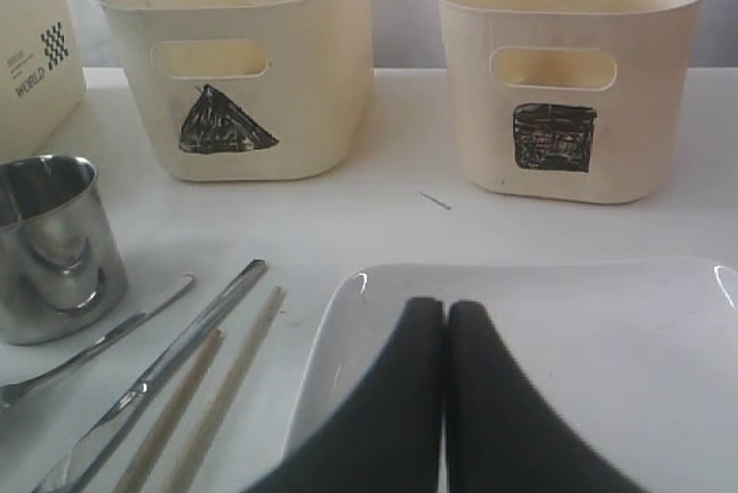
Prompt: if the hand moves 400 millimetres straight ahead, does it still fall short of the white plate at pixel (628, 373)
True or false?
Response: False.

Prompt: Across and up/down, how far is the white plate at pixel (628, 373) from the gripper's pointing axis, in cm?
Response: right: 10.1; down: 16.2

